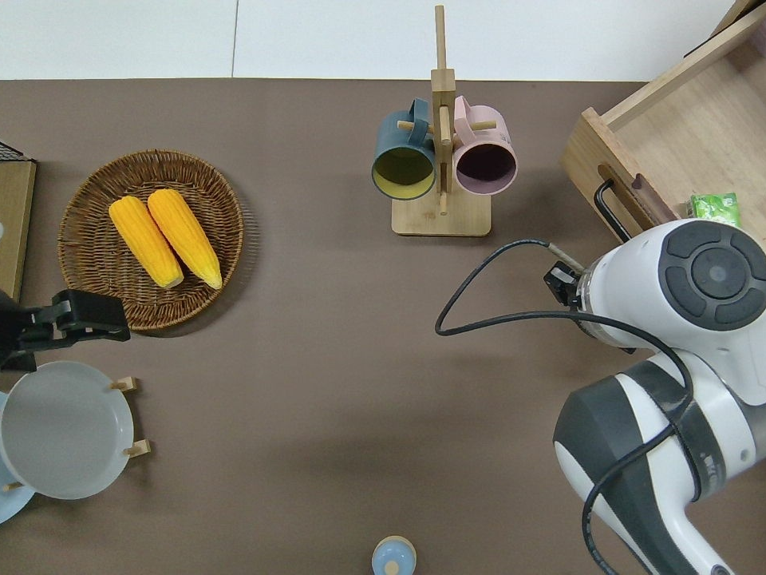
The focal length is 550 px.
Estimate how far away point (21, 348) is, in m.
0.43
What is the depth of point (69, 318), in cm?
42.2
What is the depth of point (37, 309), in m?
0.42
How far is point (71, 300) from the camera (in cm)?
42.7
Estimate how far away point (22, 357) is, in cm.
50.7
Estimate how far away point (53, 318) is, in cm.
42.5
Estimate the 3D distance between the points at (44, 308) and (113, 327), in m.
0.05
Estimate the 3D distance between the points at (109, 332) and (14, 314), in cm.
8.2
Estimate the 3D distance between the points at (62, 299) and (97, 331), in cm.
5.5
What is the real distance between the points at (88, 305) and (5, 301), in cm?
5.2
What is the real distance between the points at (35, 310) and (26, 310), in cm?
0.8
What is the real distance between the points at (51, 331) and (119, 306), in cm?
5.3
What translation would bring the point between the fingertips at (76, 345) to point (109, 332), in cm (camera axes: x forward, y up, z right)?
-3.9, 1.5, 5.6
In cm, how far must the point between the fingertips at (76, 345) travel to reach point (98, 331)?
7.2
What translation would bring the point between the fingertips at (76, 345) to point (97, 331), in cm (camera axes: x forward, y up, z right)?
-4.9, 1.7, 5.2
